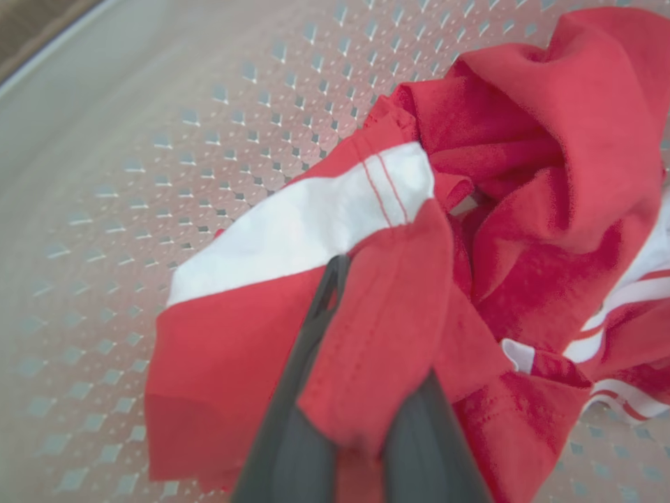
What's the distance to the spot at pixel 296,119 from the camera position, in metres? 0.131 metres, roughly.
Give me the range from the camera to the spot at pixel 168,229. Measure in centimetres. Close to 13.5 centimetres.
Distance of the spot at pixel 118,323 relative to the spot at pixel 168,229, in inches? About 1.5 inches, straight-line.
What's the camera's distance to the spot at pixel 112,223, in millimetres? Somewhere near 117 millimetres.
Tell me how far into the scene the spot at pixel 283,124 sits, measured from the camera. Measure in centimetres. It's 13.0 centimetres away.
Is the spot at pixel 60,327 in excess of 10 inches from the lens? no
